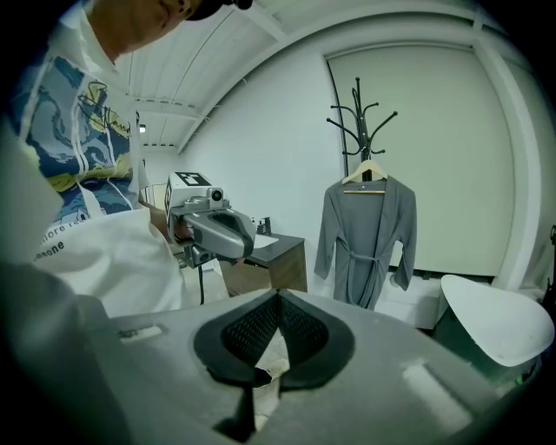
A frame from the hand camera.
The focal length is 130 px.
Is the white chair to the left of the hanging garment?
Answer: No, it's to the right.
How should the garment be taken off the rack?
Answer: Lift the hanger's hook clear of the rack before pulling the garment away, so the rack doesn't tip.
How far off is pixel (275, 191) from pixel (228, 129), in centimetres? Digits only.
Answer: 135.5
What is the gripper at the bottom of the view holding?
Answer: Nothing that can be seen.
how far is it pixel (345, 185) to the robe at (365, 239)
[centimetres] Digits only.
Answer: 29.0
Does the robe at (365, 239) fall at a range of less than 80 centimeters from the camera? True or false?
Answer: true
